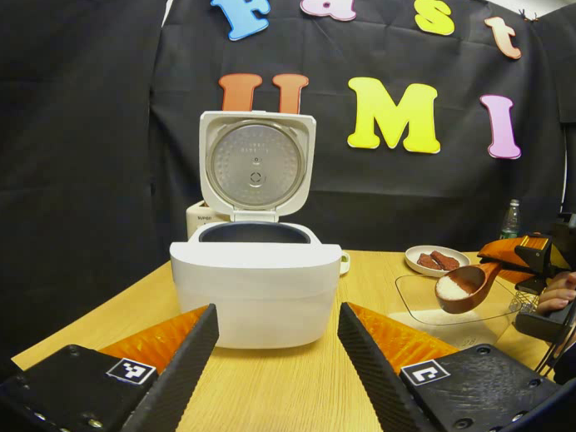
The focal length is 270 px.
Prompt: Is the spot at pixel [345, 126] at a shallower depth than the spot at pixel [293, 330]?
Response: No.

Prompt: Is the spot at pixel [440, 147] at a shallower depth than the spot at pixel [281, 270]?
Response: No.

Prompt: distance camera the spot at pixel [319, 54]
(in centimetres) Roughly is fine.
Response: 75 cm.

